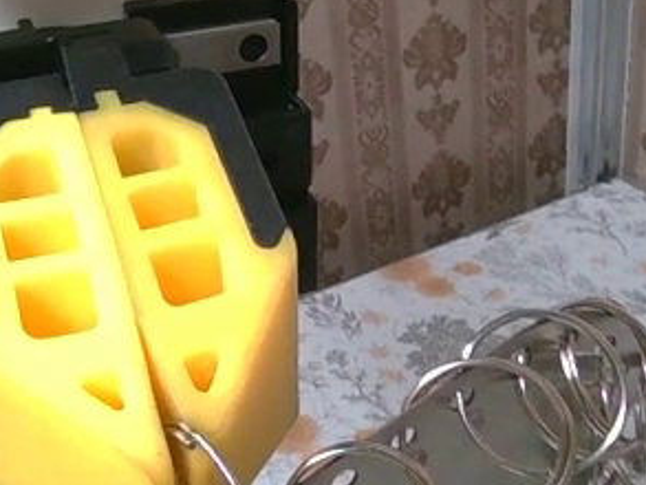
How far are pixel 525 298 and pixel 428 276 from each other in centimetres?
8.5

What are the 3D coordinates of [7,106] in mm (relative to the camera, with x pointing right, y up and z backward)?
(-52, 22, -137)

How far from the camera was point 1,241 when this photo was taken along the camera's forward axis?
0.385 feet

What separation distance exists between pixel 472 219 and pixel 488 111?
0.12m

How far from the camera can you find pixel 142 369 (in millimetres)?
108

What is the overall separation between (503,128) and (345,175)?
0.18m

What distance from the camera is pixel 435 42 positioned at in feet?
2.62

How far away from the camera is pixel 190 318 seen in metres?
0.12

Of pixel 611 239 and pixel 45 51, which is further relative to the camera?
pixel 611 239

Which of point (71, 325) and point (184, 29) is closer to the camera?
point (71, 325)

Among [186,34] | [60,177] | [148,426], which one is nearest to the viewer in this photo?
[148,426]

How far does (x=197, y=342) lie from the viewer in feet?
0.37

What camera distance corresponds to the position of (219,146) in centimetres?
13.6

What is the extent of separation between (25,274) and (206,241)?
0.03 metres

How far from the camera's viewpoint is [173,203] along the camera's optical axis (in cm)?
13.0

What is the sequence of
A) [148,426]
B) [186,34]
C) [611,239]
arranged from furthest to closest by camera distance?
[611,239] → [186,34] → [148,426]

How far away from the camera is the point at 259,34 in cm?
17.6

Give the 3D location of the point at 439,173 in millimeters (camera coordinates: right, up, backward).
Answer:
(114, 69, -866)

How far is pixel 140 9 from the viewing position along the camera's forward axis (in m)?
0.17

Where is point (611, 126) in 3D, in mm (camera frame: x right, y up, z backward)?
(296, 120, -910)

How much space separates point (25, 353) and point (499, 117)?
0.81 metres

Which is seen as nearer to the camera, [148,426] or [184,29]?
[148,426]
